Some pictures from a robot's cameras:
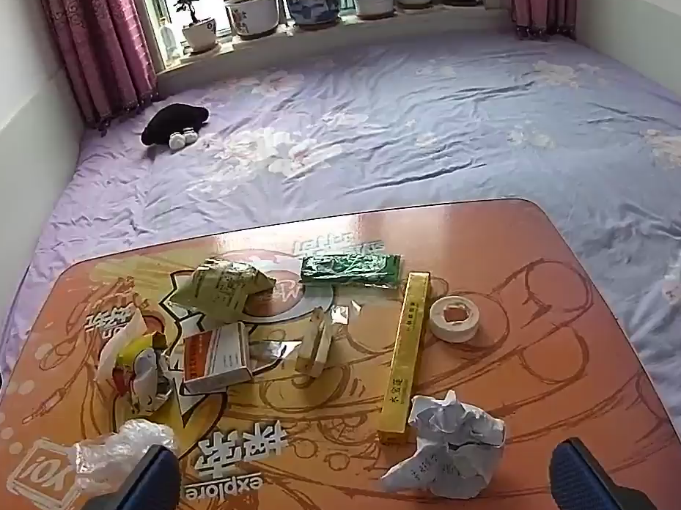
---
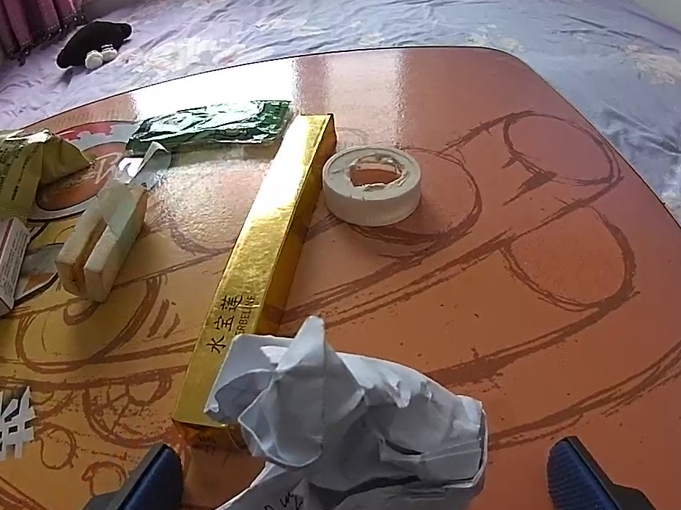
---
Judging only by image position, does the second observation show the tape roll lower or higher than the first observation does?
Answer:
Higher
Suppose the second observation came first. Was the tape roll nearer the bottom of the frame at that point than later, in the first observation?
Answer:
No
